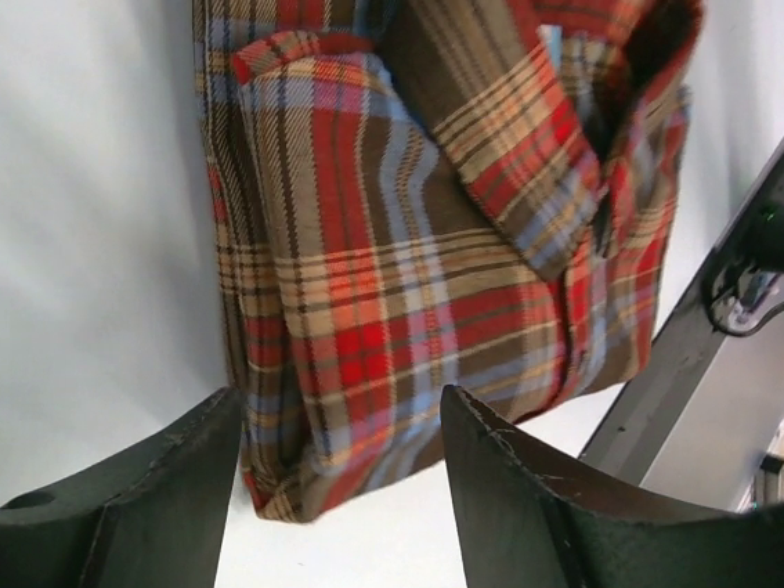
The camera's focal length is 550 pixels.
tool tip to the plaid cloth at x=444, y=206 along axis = 0.072 metres
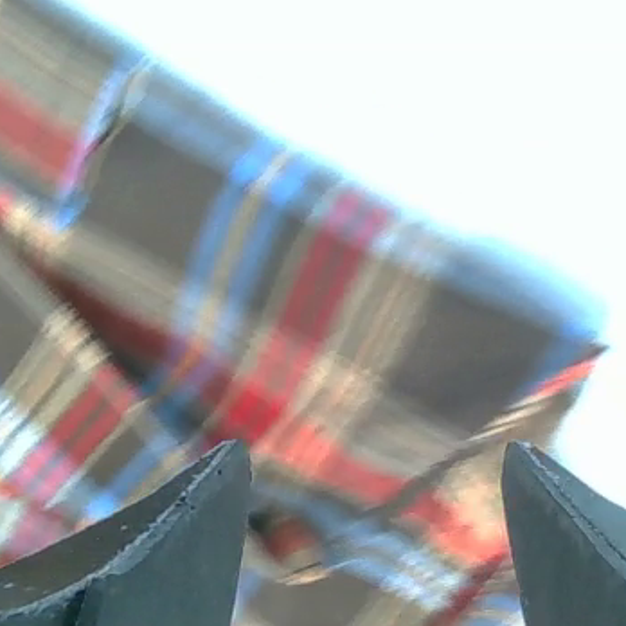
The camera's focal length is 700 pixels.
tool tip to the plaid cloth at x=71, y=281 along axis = 0.100 metres
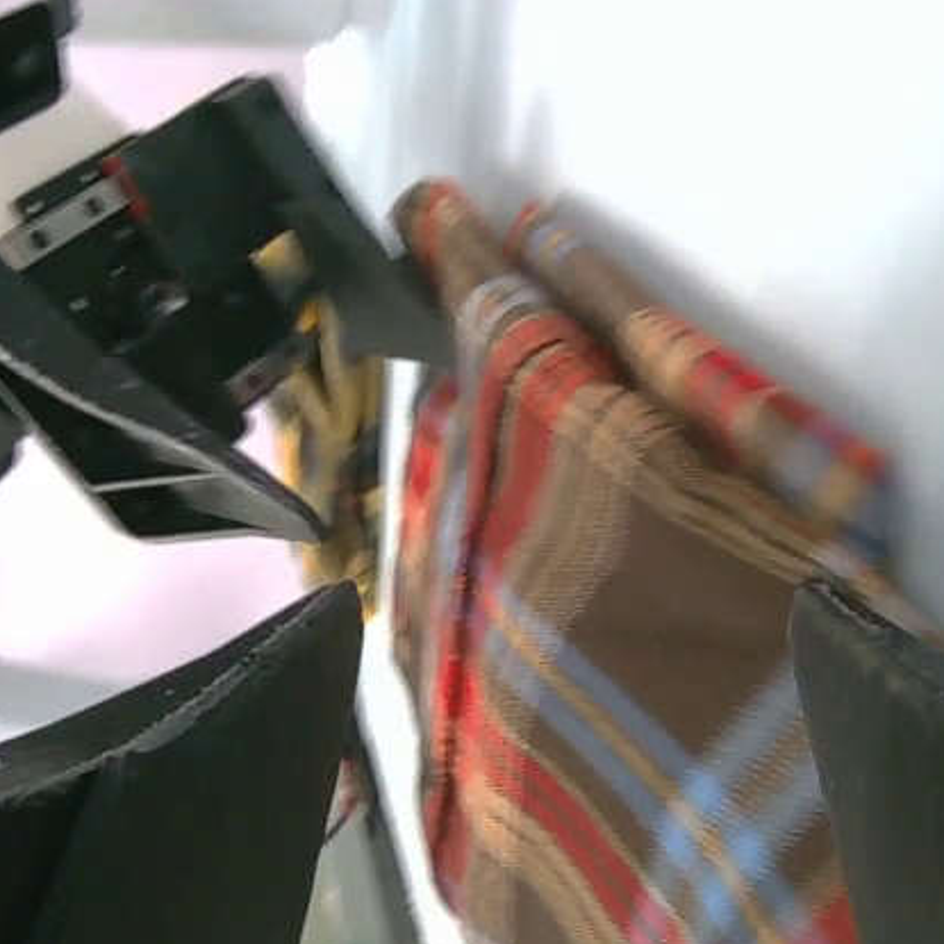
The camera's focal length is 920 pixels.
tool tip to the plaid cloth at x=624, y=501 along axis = 0.036 metres
